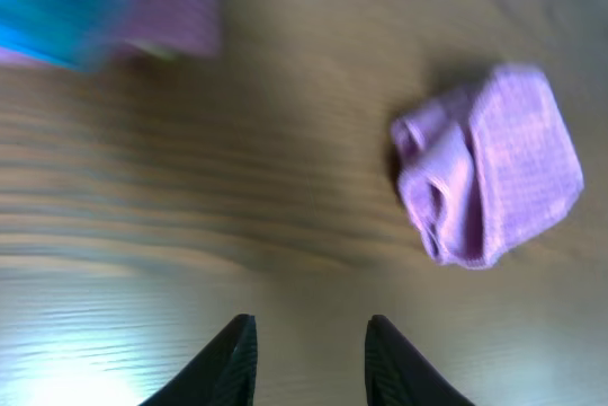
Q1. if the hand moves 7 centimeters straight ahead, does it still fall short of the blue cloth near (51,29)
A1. Yes.

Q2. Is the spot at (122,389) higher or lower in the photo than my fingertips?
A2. Lower.

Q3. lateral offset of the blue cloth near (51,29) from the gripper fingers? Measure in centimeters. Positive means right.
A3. -10.0

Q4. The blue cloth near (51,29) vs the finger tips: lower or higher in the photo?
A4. Higher.

